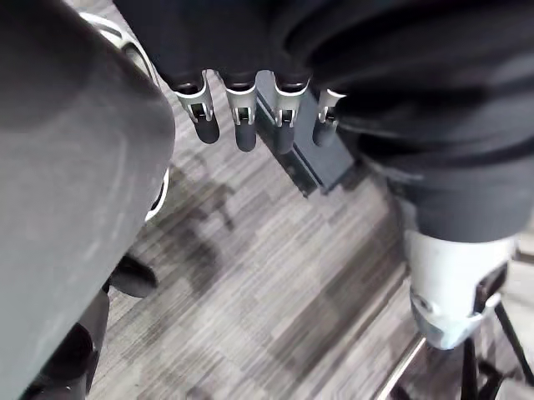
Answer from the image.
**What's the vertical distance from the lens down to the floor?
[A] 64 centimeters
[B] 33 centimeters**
[A] 64 centimeters

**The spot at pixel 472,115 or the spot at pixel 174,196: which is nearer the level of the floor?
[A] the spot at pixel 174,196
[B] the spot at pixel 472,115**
[A] the spot at pixel 174,196

